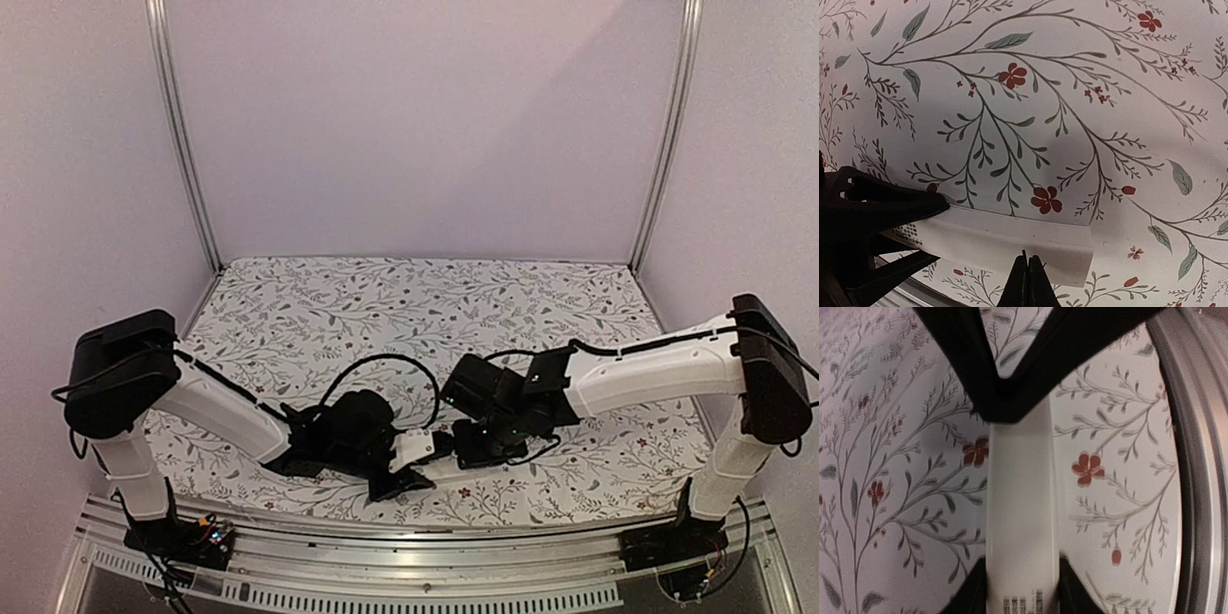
### Does reaching the metal rail at pixel (1196, 467) mean moving the hand left or right?
right

### Still short of the metal rail at pixel (1196, 467) after the jaws advance 0.6 in straight ahead? Yes or no?
yes

### What vertical correction in the tool frame aligns the tool tip with the metal rail at pixel (1196, 467)?
up by 1.3 in

